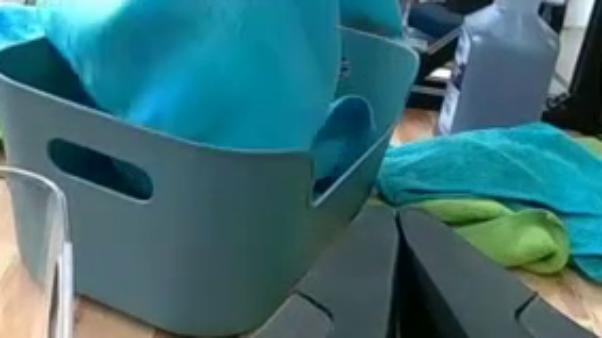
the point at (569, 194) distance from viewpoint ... 53.7 centimetres
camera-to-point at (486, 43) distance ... 61.5 centimetres
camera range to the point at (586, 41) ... 77.4 centimetres
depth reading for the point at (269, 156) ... 33.3 centimetres
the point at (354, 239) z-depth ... 9.1 centimetres
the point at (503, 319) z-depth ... 6.9 centimetres
